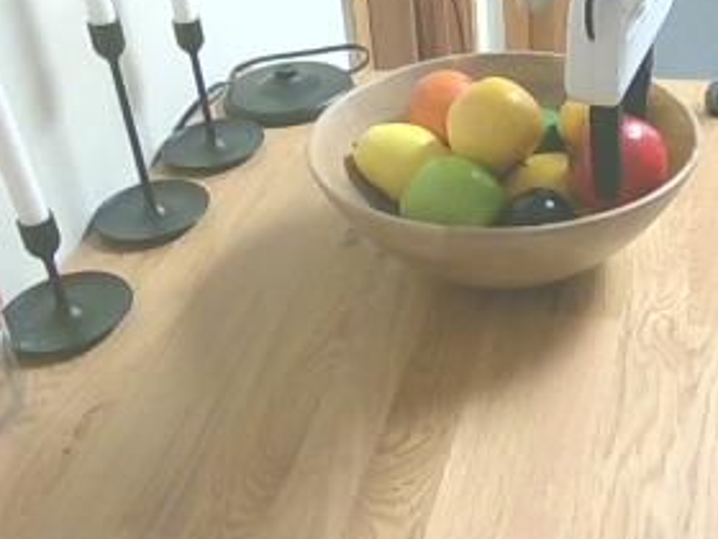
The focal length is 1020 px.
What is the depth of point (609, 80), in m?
0.646
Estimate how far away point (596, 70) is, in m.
0.647
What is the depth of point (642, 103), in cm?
80.0
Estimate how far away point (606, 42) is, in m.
0.638
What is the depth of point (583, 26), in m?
0.640
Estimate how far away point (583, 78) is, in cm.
65.2
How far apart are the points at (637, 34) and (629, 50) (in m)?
0.024
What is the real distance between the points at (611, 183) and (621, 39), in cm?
13.6
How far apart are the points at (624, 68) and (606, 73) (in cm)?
2.0
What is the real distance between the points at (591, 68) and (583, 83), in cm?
1.2
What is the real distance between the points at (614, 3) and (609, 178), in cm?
15.3
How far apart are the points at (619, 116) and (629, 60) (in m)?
0.046
